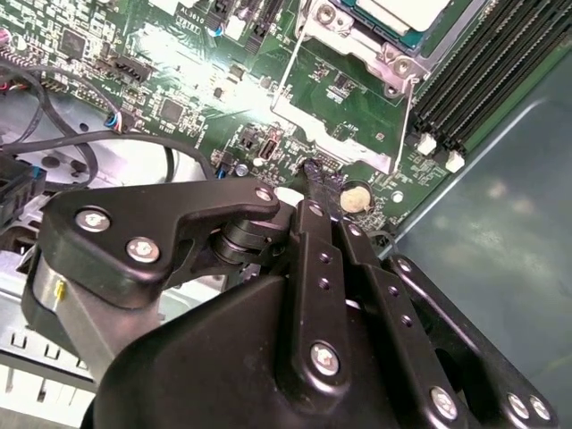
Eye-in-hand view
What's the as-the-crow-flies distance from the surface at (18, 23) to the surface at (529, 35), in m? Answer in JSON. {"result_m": 0.257}
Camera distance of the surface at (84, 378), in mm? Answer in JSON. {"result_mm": 218}
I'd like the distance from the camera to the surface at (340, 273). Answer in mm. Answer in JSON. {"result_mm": 91}
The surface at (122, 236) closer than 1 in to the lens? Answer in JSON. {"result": false}
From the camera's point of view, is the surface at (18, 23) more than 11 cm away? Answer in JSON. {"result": true}
